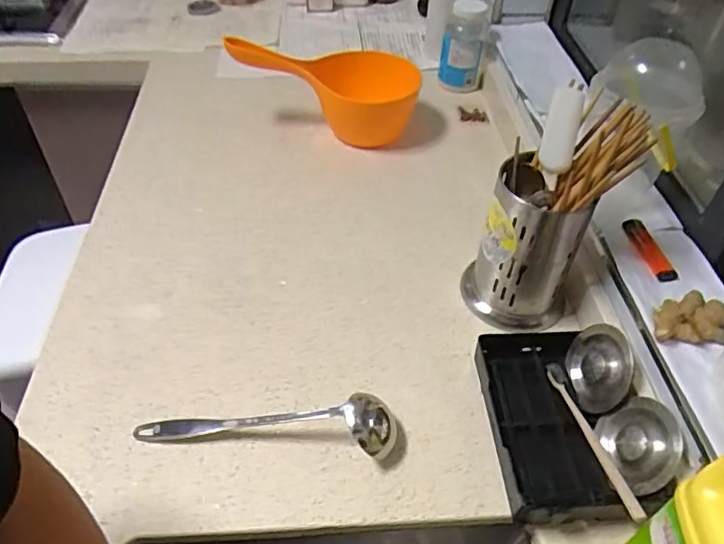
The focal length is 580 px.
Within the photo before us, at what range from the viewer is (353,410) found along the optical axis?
0.532m

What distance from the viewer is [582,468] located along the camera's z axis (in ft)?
1.779

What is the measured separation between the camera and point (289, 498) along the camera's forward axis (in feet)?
1.675

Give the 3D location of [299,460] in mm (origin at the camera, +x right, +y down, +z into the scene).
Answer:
(-58, 175, 535)

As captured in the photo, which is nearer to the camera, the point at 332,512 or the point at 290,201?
the point at 332,512

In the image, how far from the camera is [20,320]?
868 millimetres

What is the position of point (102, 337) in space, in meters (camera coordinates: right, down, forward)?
(-0.278, 0.070, 0.619)

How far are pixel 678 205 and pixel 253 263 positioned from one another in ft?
1.660

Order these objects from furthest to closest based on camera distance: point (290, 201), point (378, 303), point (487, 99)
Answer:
point (487, 99) → point (290, 201) → point (378, 303)

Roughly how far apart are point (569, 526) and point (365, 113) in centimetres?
61.2

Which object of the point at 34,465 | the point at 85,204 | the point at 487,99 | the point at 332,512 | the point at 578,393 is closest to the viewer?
the point at 34,465

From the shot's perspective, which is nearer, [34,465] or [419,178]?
[34,465]

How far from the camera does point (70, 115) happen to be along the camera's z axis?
1.166m

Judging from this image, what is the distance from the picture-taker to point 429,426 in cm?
56.8

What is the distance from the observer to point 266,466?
1.737 feet

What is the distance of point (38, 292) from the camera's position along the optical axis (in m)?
0.864

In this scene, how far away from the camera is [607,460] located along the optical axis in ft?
1.722

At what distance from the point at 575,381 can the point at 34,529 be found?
46.8 centimetres

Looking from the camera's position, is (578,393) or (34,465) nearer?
(34,465)

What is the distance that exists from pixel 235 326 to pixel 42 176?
877 millimetres

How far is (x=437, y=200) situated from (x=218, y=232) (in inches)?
11.85

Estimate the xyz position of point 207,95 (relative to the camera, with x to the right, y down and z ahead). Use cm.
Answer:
(-28.3, -32.5, 106.2)

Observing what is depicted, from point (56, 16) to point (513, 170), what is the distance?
1021mm
